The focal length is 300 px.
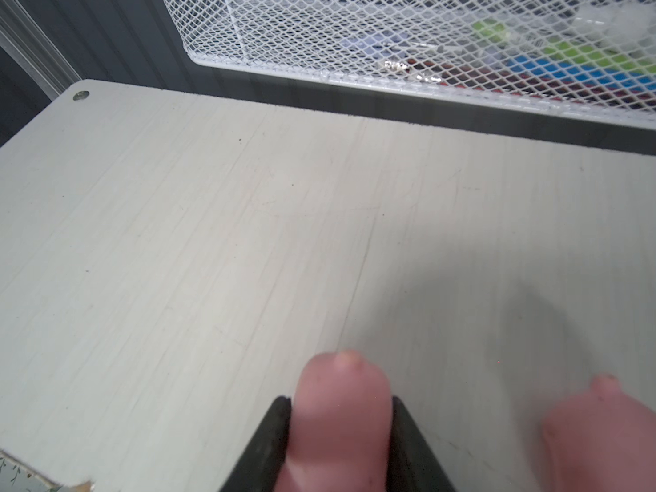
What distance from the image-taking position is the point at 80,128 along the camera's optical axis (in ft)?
0.700

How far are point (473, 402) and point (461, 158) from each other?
0.361ft

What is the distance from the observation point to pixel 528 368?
0.105m

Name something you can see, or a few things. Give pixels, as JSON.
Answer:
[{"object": "pink pig", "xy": [342, 420]}]

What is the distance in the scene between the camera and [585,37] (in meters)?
0.170

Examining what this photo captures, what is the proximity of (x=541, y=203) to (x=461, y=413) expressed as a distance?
9.7 centimetres

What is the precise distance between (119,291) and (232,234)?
56 millimetres

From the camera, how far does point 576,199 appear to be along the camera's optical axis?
13.5cm

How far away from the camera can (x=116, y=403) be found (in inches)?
4.72

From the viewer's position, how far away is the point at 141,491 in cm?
10.5

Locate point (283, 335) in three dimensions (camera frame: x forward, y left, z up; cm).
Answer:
(12.4, 1.8, -3.4)

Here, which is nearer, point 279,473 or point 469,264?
point 279,473

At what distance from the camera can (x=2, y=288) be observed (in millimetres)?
155

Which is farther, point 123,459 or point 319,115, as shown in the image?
point 319,115

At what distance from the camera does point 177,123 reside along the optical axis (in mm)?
202

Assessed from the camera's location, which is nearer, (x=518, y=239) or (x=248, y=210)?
(x=518, y=239)

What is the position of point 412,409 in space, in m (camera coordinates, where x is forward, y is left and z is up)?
(0.104, -0.030, -0.054)

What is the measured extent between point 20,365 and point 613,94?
0.309 meters
